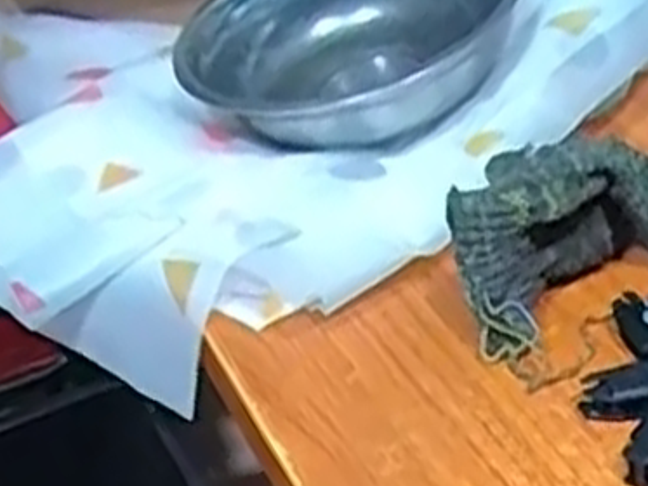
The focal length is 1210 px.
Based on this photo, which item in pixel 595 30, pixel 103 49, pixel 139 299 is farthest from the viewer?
pixel 103 49

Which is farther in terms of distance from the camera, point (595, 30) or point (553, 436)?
point (595, 30)

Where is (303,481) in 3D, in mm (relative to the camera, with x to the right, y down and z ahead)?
(-8, 95, 488)

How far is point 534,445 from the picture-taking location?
19.53 inches

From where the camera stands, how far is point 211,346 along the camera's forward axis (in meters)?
0.56

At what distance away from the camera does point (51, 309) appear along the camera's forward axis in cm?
60.5

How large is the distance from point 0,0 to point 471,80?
36.0 centimetres

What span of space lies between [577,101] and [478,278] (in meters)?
0.18

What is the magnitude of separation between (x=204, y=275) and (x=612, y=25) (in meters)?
0.27

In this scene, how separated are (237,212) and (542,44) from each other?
0.20m

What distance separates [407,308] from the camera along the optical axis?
0.56 m

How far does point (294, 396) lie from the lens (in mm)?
533

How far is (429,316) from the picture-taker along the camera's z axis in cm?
55.6

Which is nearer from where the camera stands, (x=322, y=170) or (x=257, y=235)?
(x=257, y=235)

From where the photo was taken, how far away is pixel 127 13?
0.81 m

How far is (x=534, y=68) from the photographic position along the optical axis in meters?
0.65

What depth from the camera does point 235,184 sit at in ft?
2.07

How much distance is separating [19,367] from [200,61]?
354 mm

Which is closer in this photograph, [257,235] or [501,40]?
[257,235]

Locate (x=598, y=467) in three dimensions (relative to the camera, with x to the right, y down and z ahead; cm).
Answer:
(10.9, 9.0, 47.9)

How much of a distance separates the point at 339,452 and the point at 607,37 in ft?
0.99

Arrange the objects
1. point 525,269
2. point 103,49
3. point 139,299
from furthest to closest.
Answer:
point 103,49 > point 139,299 > point 525,269

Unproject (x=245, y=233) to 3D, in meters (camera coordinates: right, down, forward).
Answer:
(-0.038, -0.005, 0.591)
